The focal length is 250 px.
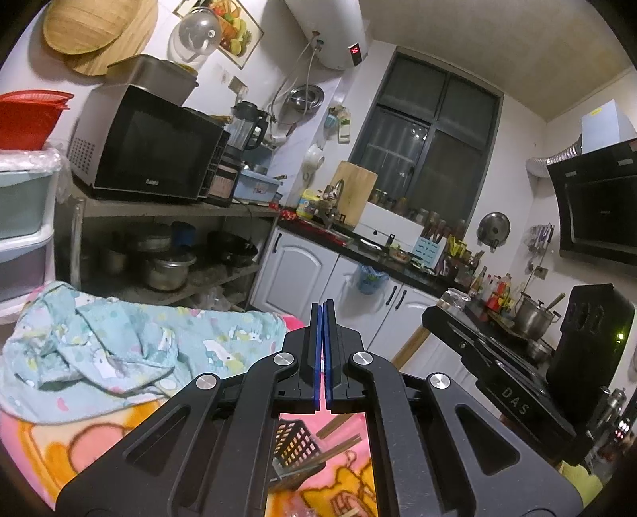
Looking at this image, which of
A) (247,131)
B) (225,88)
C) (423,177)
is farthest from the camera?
(423,177)

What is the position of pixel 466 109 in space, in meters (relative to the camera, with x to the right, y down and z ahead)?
(1.371, -1.331, 1.687)

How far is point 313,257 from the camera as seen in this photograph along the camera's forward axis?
1.457 meters

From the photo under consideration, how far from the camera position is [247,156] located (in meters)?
1.186

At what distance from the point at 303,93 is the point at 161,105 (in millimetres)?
1295

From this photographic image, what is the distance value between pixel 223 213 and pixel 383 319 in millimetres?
1068

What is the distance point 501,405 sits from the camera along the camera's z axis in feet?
0.258

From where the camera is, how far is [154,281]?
0.746m

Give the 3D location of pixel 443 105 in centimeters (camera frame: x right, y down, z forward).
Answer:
(115.0, -136.4, 174.5)

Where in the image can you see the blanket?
[79,445]

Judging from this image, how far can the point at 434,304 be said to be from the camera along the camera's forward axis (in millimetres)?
1321

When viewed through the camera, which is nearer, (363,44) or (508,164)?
(363,44)

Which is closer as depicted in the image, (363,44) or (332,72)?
(363,44)

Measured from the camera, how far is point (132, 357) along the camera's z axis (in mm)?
290

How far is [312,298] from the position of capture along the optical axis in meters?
1.496

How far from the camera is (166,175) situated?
1.889 feet

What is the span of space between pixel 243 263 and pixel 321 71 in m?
1.541

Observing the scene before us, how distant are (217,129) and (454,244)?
173.2cm
